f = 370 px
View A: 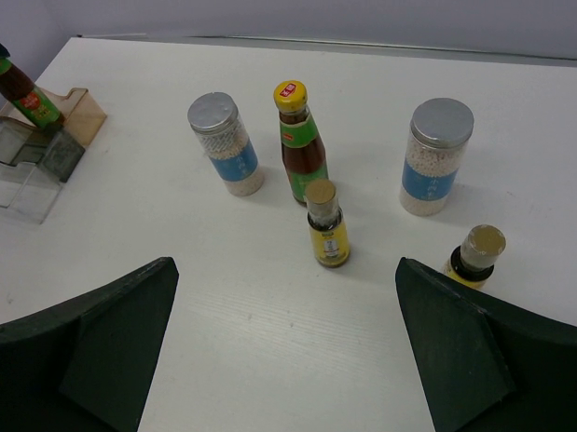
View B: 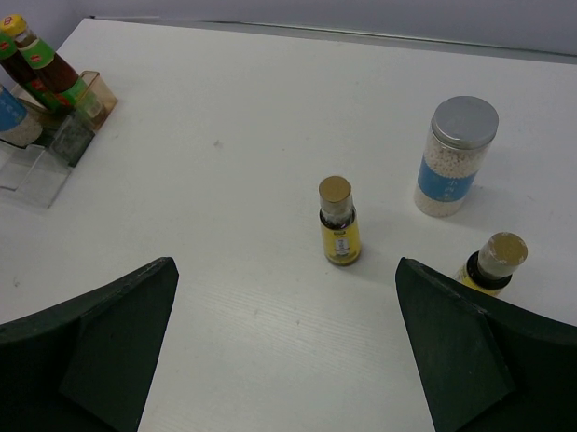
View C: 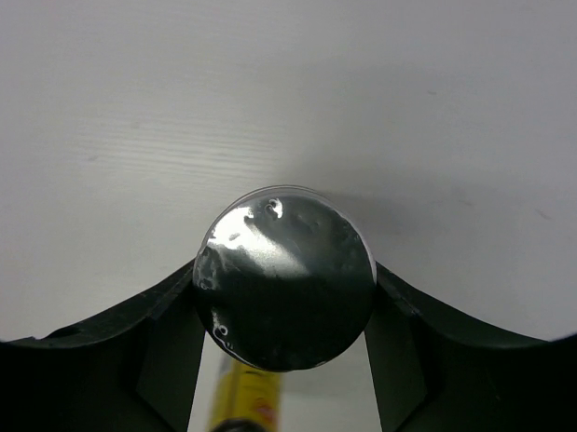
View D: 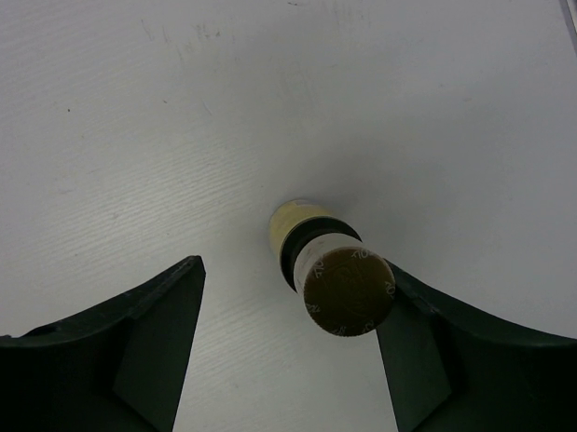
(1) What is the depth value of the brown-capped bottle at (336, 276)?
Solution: 10.9 cm
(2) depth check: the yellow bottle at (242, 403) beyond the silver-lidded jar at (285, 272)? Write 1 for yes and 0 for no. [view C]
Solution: 1
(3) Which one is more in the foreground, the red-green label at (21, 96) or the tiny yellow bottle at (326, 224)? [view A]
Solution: the tiny yellow bottle
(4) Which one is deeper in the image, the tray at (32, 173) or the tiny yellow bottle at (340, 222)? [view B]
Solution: the tray
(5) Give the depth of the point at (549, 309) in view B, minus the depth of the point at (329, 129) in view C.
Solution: 12.6 cm
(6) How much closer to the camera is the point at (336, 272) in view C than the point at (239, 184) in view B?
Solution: 42.3 cm
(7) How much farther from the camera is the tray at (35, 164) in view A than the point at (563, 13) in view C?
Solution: 29.8 cm
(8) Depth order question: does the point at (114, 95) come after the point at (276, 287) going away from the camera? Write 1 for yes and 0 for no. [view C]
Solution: 1
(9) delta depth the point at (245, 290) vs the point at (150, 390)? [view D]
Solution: 16.4 cm
